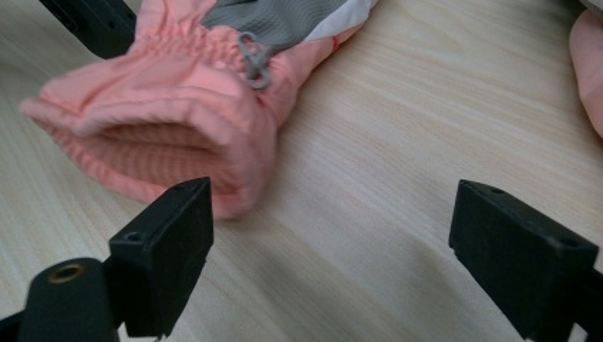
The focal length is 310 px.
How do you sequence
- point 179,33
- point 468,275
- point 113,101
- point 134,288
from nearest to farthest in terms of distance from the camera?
1. point 134,288
2. point 113,101
3. point 468,275
4. point 179,33

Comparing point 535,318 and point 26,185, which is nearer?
point 535,318

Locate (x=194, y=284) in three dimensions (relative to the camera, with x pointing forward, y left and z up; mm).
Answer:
(79, 27, -29)

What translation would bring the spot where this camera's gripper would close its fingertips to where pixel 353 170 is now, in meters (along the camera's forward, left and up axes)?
(0.021, -0.014, 0.007)

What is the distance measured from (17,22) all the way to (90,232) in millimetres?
198

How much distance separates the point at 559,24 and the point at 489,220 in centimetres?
15.6

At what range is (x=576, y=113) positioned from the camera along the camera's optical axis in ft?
0.447

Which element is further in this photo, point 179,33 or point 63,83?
point 179,33

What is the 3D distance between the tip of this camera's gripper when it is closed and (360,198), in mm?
22

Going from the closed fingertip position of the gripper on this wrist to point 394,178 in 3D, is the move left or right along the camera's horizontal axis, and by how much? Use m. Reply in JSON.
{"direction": "right", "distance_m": 0.030}

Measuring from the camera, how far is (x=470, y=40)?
166 mm

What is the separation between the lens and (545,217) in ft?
0.224

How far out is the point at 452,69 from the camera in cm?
15.7

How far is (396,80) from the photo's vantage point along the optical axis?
0.515 ft

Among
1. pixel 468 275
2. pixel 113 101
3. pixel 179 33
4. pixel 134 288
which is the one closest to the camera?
pixel 134 288

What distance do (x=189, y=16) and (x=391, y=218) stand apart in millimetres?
120

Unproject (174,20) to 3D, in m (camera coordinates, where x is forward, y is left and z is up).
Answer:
(0.132, 0.055, 0.064)

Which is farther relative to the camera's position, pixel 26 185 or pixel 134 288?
pixel 26 185

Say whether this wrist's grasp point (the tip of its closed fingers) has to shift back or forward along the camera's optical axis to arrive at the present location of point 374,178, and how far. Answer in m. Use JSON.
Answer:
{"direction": "forward", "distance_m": 0.018}

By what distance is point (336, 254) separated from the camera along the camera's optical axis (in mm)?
117

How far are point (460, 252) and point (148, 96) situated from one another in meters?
0.112

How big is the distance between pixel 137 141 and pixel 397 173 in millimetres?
104

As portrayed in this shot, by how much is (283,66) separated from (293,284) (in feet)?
0.293

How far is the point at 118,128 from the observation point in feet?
0.306

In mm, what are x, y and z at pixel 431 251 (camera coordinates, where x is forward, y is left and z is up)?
(114, -48, -30)

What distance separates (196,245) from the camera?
8.0cm

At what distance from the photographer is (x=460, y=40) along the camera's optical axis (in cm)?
16.7
